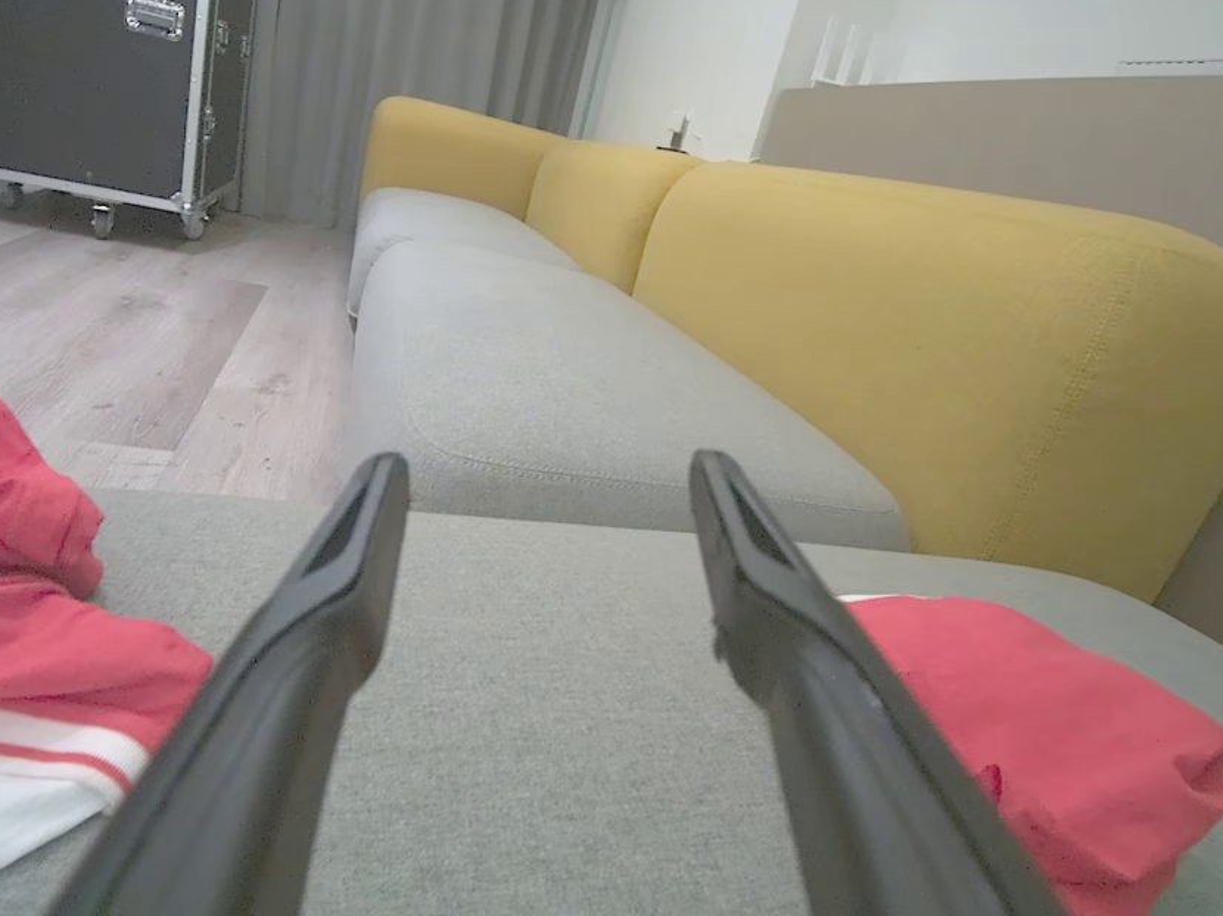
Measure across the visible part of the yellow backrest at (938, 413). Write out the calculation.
True size ≈ 42.4 cm
Edge pixels: (912, 536), (985, 194)
Apparent size = √((985 − 912)² + (536 − 194)²) = 350 px
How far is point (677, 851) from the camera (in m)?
0.23
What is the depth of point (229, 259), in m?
2.38
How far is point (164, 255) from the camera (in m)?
2.26
